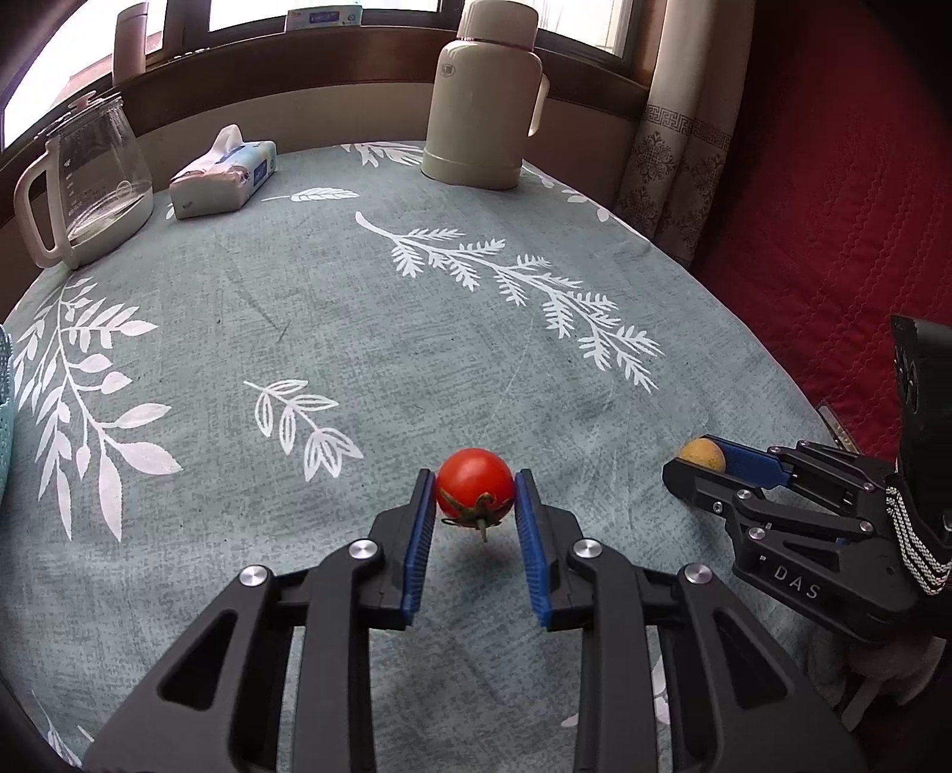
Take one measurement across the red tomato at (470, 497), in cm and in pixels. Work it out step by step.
Actual size ≈ 2.7 cm
Edge pixels: (457, 525), (492, 452)
Size in the image = √((492 - 457)² + (525 - 452)²) = 81 px
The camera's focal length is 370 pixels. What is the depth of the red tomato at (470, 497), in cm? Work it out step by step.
Depth = focal length × actual size / size in the image = 370 × 2.7 / 81 = 12.3 cm
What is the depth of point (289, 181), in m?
0.344
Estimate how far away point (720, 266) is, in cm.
81.6
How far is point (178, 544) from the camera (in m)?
0.106
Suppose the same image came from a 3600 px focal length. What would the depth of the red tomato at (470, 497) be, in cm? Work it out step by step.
Depth = focal length × actual size / size in the image = 3600 × 2.7 / 81 = 120.0 cm
